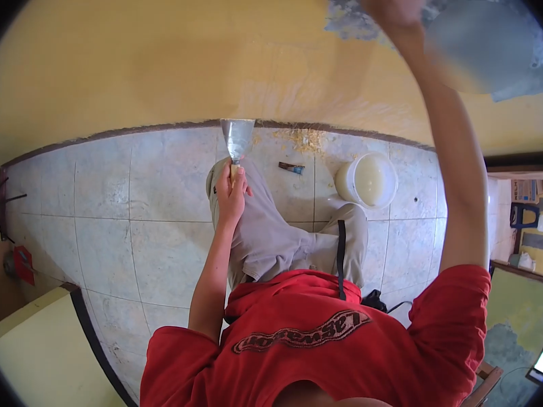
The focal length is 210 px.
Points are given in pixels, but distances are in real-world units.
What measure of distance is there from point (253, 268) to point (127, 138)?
0.824 metres

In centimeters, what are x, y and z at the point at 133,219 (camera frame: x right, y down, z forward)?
(-59.9, 6.6, 76.1)

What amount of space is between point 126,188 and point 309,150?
0.810 metres

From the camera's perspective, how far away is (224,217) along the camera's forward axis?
439mm

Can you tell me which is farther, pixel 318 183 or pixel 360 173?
pixel 318 183

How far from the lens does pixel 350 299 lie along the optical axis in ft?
1.580

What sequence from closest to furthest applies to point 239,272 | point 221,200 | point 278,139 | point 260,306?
point 260,306 < point 221,200 < point 239,272 < point 278,139

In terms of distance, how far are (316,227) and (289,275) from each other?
392 millimetres

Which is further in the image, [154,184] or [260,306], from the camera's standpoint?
[154,184]

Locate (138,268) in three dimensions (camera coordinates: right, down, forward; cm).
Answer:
(-60.0, 29.0, 76.8)

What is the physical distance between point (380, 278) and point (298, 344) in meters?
0.860

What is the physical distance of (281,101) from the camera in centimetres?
55.8

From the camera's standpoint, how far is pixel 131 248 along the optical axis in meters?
0.762

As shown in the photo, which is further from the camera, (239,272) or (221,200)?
(239,272)

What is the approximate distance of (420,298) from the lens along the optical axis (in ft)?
0.676

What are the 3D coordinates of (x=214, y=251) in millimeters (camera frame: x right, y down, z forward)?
(-124, 104, 440)

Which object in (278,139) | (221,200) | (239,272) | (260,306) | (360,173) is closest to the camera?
(260,306)

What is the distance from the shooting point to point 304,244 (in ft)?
1.924

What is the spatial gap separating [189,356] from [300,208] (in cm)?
68.4

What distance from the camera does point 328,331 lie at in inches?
10.42

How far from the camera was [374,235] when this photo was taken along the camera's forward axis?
0.896 m

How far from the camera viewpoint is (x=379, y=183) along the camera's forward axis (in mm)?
731

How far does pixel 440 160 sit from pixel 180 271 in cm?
91.2
